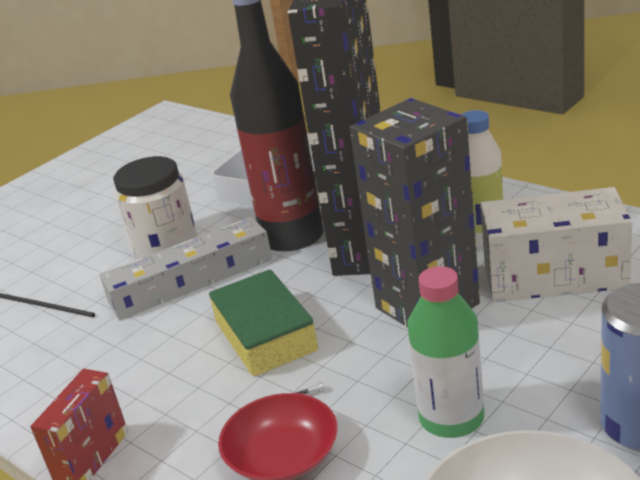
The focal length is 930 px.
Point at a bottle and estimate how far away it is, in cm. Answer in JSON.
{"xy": [445, 357], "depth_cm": 73.1}
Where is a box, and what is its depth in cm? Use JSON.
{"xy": [331, 112], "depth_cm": 90.4}
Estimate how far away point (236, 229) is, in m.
1.048
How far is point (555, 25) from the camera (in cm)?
296.8
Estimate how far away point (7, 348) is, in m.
0.984
